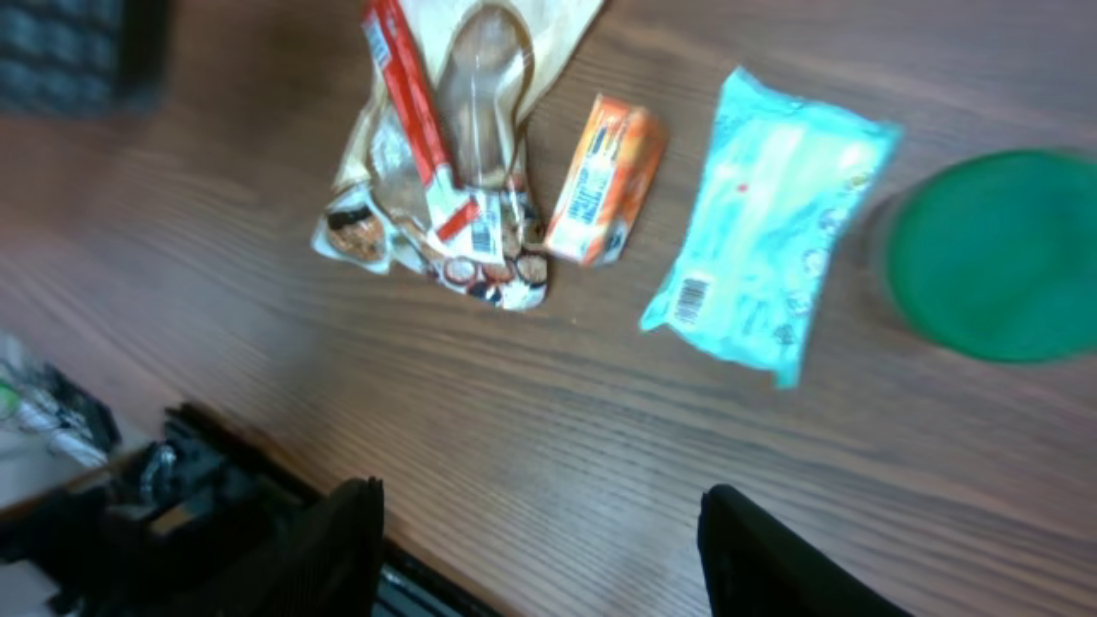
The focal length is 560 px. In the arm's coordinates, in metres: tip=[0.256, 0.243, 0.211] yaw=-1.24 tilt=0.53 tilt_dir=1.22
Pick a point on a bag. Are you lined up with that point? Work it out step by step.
Bag: pixel (456, 139)
Where the gripper would land: (712, 338)
Error right in the picture ≈ -0.140 m
Error up in the picture ≈ 0.104 m
Picture right, in the arm's axes = (cos(yaw), sin(yaw)) = (cos(-1.24), sin(-1.24)) = (0.325, -0.946)
Picture up, in the arm's axes = (-sin(yaw), cos(yaw)) = (0.946, 0.325)
Move = error right * picture right + error up * picture up = -0.140 * (0.325, -0.946) + 0.104 * (0.946, 0.325) = (0.053, 0.166) m
Target = tip + move = (0.256, 0.243) + (0.053, 0.166) = (0.309, 0.409) m
Length of the move = sqrt(0.053^2 + 0.166^2) = 0.174 m
Lined up (within 0.02 m)? 0.174 >= 0.02, so no
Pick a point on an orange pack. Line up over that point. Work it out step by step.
Orange pack: pixel (604, 180)
Where the gripper would land: (712, 338)
Error right in the picture ≈ -0.044 m
Error up in the picture ≈ 0.073 m
Picture right, in the arm's axes = (cos(yaw), sin(yaw)) = (cos(-1.24), sin(-1.24)) = (0.325, -0.946)
Picture up, in the arm's axes = (-sin(yaw), cos(yaw)) = (0.946, 0.325)
Move = error right * picture right + error up * picture up = -0.044 * (0.325, -0.946) + 0.073 * (0.946, 0.325) = (0.055, 0.065) m
Target = tip + move = (0.256, 0.243) + (0.055, 0.065) = (0.311, 0.308) m
Length of the move = sqrt(0.055^2 + 0.065^2) = 0.085 m
Lined up to begin with (within 0.02 m)? 0.085 >= 0.02, so no
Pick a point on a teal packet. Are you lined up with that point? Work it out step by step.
Teal packet: pixel (773, 223)
Where the gripper would land: (712, 338)
Error right in the picture ≈ 0.026 m
Error up in the picture ≈ 0.054 m
Picture right, in the arm's axes = (cos(yaw), sin(yaw)) = (cos(-1.24), sin(-1.24)) = (0.325, -0.946)
Picture up, in the arm's axes = (-sin(yaw), cos(yaw)) = (0.946, 0.325)
Move = error right * picture right + error up * picture up = 0.026 * (0.325, -0.946) + 0.054 * (0.946, 0.325) = (0.060, -0.007) m
Target = tip + move = (0.256, 0.243) + (0.060, -0.007) = (0.316, 0.236) m
Length of the move = sqrt(0.060^2 + (-0.007)^2) = 0.060 m
Lined up (within 0.02 m)? 0.060 >= 0.02, so no
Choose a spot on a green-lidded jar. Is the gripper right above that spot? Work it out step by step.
Green-lidded jar: pixel (998, 257)
Where the gripper would land: (712, 338)
Error right in the picture ≈ 0.094 m
Error up in the picture ≈ 0.042 m
Picture right, in the arm's axes = (cos(yaw), sin(yaw)) = (cos(-1.24), sin(-1.24)) = (0.325, -0.946)
Picture up, in the arm's axes = (-sin(yaw), cos(yaw)) = (0.946, 0.325)
Move = error right * picture right + error up * picture up = 0.094 * (0.325, -0.946) + 0.042 * (0.946, 0.325) = (0.070, -0.075) m
Target = tip + move = (0.256, 0.243) + (0.070, -0.075) = (0.326, 0.168) m
Length of the move = sqrt(0.070^2 + (-0.075)^2) = 0.103 m
Lined up (within 0.02 m)? 0.103 >= 0.02, so no
